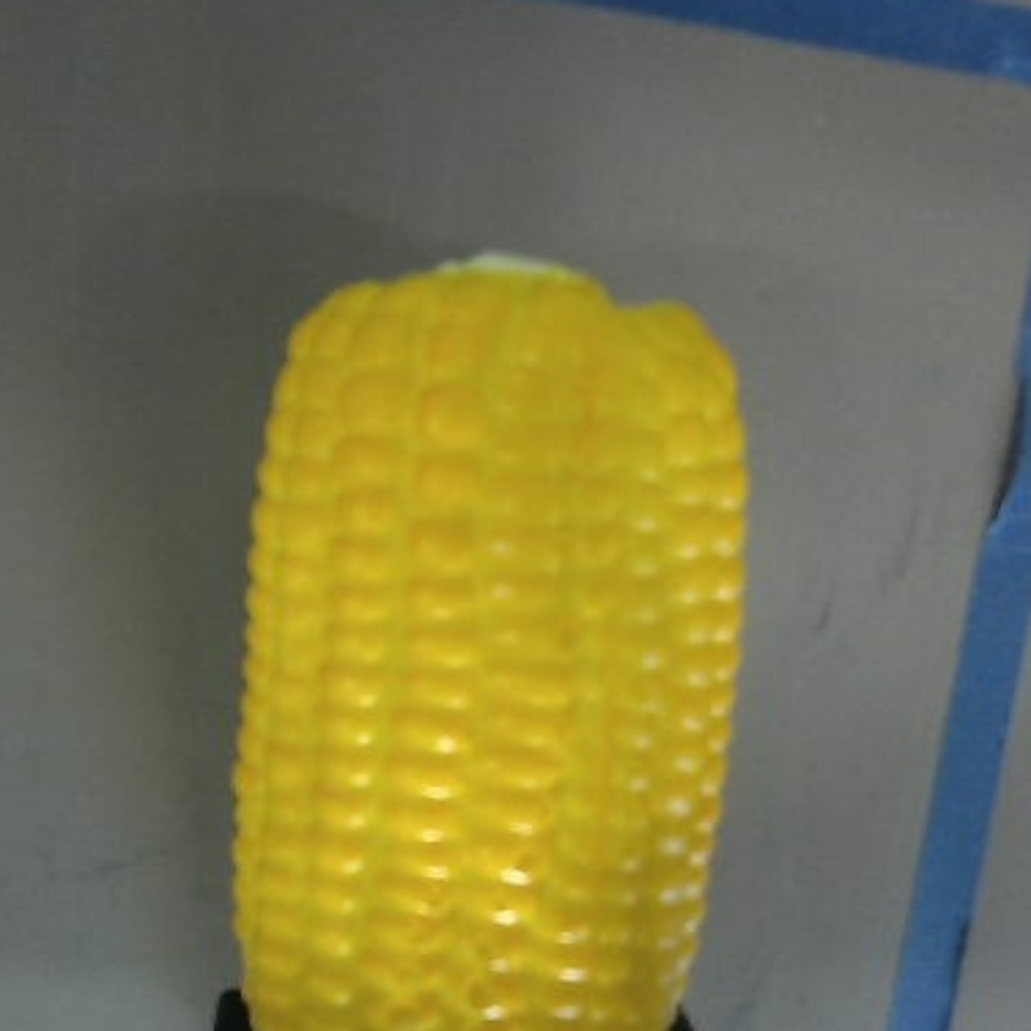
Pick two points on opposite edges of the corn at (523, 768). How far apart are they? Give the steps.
True size ~ 4.9 cm
Edges: (241, 750), (722, 782)
Size in pixels = sqrt((722 - 241)**2 + (782 - 750)**2) = 482 px
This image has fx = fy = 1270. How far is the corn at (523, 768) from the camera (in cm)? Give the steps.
Distance = focal length * true size / size in pixels = 1270 * 4.9 / 482 = 12.9 cm
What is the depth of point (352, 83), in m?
0.16
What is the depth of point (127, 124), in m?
0.15
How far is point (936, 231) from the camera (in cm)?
16.9
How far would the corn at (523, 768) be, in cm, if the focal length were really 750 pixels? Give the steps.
Distance = focal length * true size / size in pixels = 750 * 4.9 / 482 = 7.6 cm
